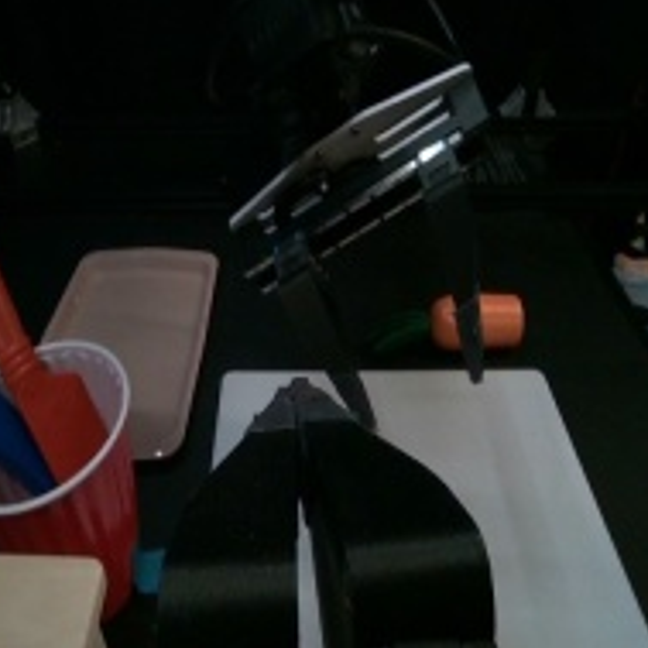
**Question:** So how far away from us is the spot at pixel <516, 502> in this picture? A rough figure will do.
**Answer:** 0.39 meters

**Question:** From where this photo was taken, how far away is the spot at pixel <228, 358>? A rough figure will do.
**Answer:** 0.48 meters

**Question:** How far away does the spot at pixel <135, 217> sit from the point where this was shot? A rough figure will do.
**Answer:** 0.64 meters

